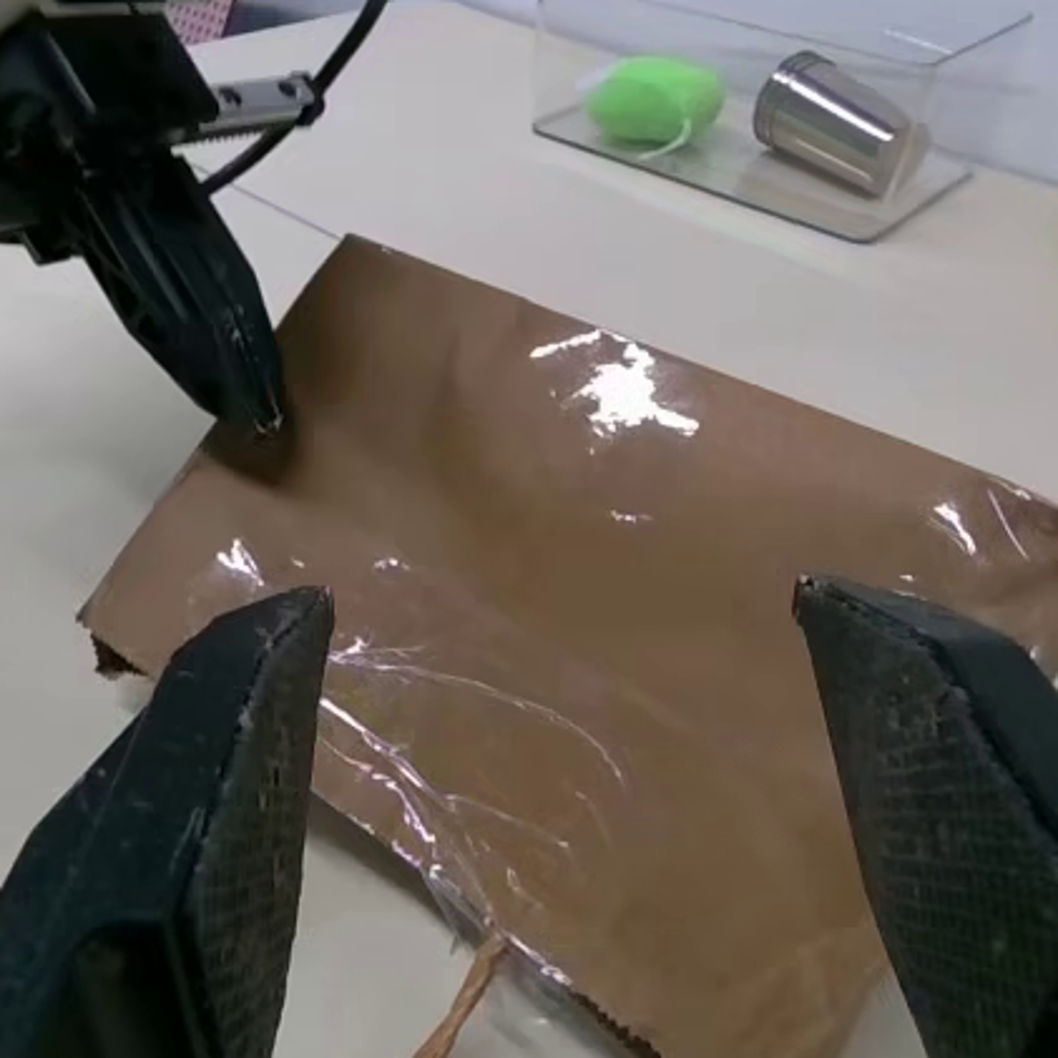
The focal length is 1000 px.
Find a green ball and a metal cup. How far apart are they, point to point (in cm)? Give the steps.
Green ball: pixel (657, 99), depth: about 59.8 cm
Metal cup: pixel (818, 116), depth: about 57.8 cm
Offset across the image: about 9.2 cm
Depth offset = 59.8 - 57.8 = 2.0 cm
Distance = sqrt(offset across the image^2 + depth offset^2) = sqrt(9.2^2 + 2.0^2) = 9.4 cm
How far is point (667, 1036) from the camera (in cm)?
18.4
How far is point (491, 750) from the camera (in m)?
0.21
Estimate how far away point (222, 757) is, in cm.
6.8
